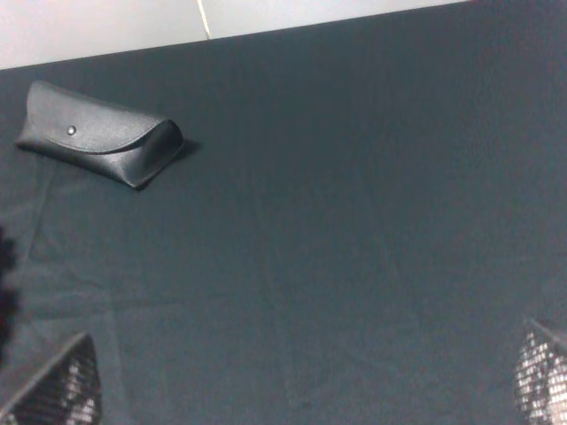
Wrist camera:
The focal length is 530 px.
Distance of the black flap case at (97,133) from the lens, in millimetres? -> 485 millimetres
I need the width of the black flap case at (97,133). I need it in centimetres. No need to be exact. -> 6 centimetres
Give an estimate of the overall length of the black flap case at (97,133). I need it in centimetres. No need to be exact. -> 15 centimetres
